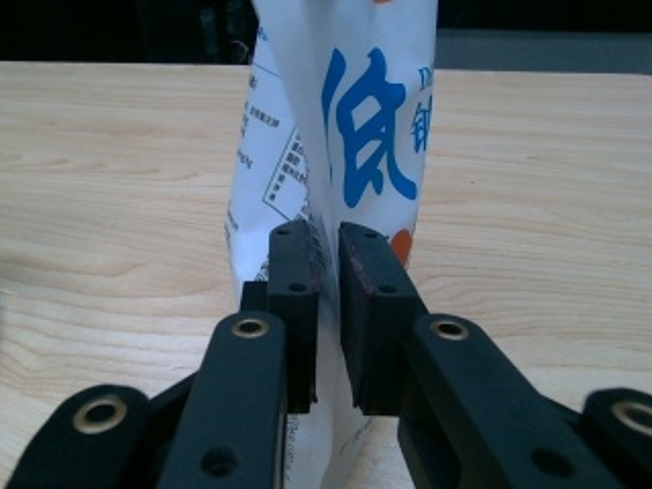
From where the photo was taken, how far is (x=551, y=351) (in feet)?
0.615

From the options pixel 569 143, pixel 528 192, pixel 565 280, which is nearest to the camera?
pixel 565 280

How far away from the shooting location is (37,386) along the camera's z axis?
17.6 cm

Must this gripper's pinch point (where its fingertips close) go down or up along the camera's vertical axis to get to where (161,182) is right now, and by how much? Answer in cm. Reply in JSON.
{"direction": "up", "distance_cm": 5.0}

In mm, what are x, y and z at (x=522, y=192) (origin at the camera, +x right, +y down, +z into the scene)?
(118, -31, 277)

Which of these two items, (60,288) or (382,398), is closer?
(382,398)

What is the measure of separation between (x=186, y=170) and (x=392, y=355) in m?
0.272

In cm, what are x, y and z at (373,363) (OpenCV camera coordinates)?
(0.8, 2.1, 7.8)

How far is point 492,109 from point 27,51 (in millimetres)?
1346

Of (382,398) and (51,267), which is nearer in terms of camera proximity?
(382,398)

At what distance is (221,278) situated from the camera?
226 millimetres

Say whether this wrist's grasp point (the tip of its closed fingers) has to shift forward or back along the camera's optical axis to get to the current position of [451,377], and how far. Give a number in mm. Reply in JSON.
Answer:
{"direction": "back", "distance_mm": 51}

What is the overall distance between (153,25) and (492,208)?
1442mm

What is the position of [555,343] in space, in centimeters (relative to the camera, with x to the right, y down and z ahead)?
(9.4, 4.1, 19.0)

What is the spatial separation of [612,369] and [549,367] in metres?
0.023

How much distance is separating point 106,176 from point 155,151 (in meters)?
0.044

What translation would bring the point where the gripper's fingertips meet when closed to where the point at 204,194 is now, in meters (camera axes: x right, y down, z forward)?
(-0.079, -0.040, 0.175)

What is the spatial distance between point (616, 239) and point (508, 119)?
0.151 metres

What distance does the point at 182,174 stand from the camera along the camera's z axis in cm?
31.1

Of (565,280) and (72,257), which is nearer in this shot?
(565,280)

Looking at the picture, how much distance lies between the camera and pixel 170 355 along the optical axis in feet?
0.618

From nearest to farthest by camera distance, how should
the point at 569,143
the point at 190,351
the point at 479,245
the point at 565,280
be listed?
the point at 190,351, the point at 565,280, the point at 479,245, the point at 569,143

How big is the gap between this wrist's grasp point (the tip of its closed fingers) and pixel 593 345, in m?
0.138

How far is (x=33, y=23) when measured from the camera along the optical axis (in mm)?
1170

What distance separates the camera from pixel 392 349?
0.078 metres

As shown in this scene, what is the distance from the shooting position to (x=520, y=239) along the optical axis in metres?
0.244

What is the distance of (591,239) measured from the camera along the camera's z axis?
0.242 m
